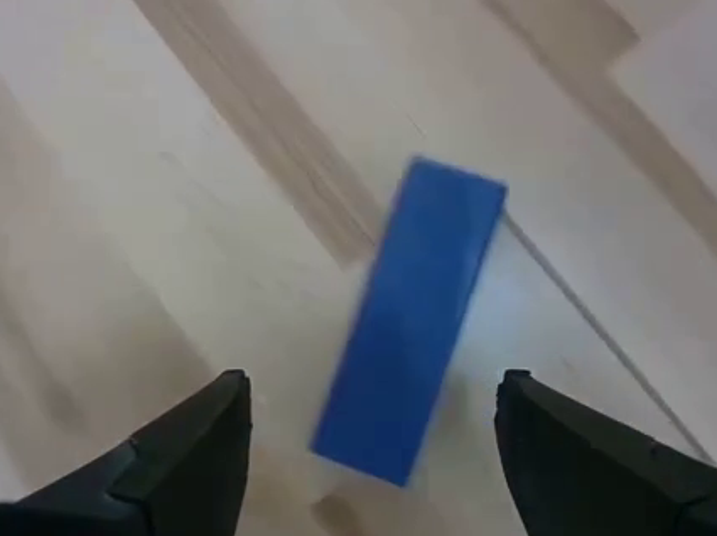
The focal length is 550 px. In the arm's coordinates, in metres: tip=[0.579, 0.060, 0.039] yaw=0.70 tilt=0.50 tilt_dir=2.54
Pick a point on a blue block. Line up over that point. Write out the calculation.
Blue block: pixel (409, 319)
Spot straight below the gripper: (383, 388)
Gap right in the picture ≈ 0.007 m
Gap up in the picture ≈ 0.019 m
Picture right, in the arm's axes = (cos(yaw), sin(yaw)) = (cos(0.70), sin(0.70)) = (0.765, 0.644)
Picture up, in the arm's axes = (-sin(yaw), cos(yaw)) = (-0.644, 0.765)
Move = gap right × picture right + gap up × picture up = 0.007 × (0.765, 0.644) + 0.019 × (-0.644, 0.765) = (-0.007, 0.019) m
Goal = tip + move = (0.579, 0.060) + (-0.007, 0.019) = (0.572, 0.079) m
Distance to move = √((-0.007)² + 0.019²) = 0.02025 m
Lined up before moving (within 0.02 m)? 0.02025 ≥ 0.02, so no
